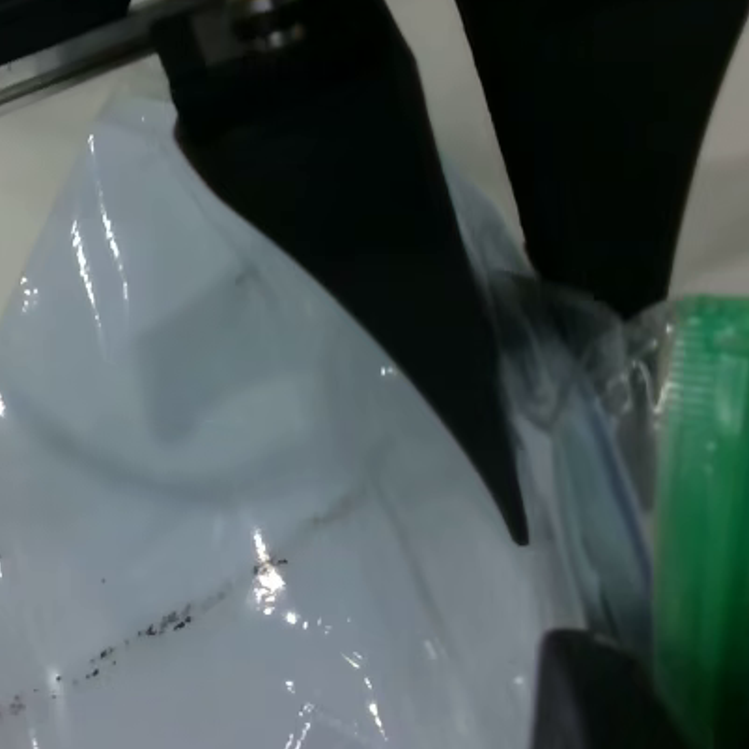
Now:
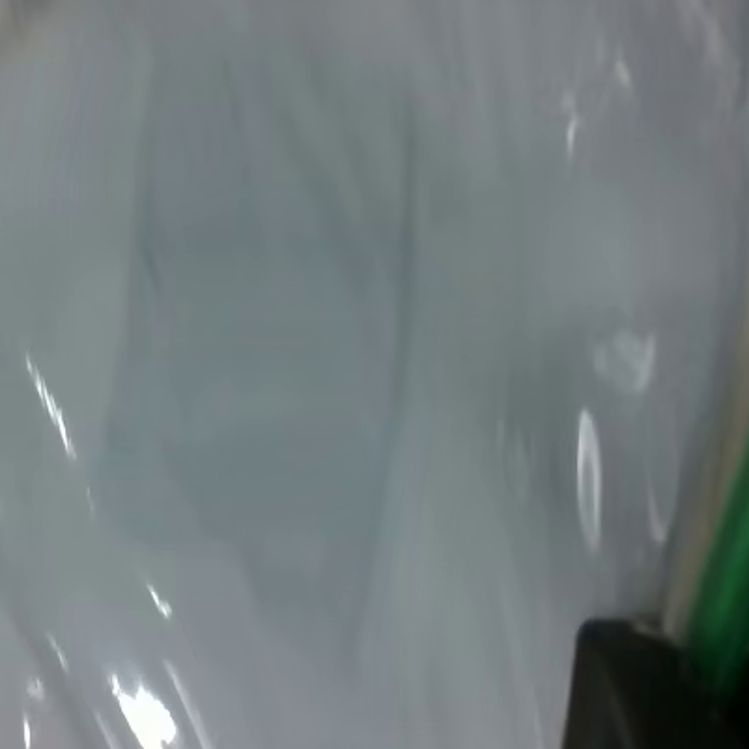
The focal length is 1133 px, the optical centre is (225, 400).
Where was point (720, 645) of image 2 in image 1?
on the gripper
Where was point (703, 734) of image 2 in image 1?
on the gripper
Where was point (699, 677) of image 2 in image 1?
on the gripper
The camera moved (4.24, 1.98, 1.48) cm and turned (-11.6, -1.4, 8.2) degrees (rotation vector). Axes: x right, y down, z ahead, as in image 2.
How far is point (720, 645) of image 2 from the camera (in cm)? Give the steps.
Match in image 1: it moves with the camera, so can't triangulate
Depth by eye ~ 11.7 cm
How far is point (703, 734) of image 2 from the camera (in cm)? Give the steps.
Match in image 1: it moves with the camera, so can't triangulate
Depth by eye ~ 10.0 cm
